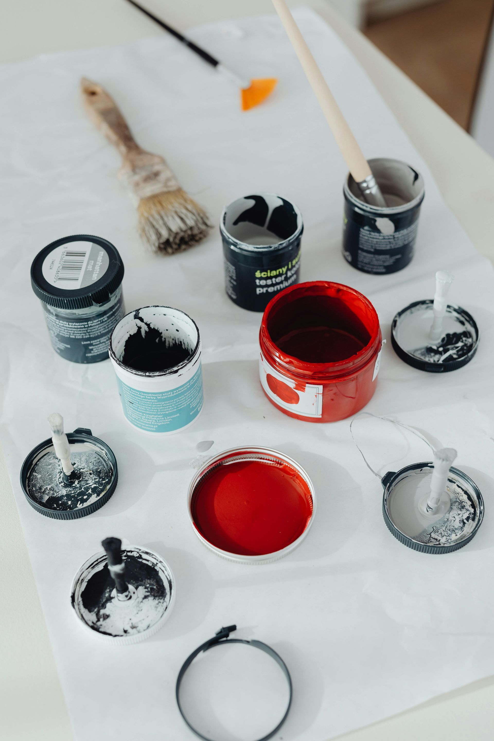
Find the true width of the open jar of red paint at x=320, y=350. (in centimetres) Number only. 8
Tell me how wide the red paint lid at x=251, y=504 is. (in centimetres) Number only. 8
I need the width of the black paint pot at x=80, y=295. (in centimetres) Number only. 6
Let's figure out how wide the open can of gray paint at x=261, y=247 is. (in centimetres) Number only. 5
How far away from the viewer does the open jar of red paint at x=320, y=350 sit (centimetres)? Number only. 75
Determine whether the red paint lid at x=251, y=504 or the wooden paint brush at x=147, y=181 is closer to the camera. red paint lid
